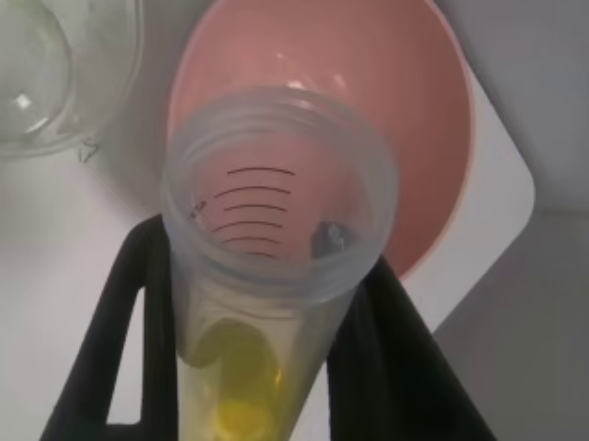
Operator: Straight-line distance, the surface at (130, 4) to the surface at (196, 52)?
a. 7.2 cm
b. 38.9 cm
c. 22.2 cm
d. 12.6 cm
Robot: a
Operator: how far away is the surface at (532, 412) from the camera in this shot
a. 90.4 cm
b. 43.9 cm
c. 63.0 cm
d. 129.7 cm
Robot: b
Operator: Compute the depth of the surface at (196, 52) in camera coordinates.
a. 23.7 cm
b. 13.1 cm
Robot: a
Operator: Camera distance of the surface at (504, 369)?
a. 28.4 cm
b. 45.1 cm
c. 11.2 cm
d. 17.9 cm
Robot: b
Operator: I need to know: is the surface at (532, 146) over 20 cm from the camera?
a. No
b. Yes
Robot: b
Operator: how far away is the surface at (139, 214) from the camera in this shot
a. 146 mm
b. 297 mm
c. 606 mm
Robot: b
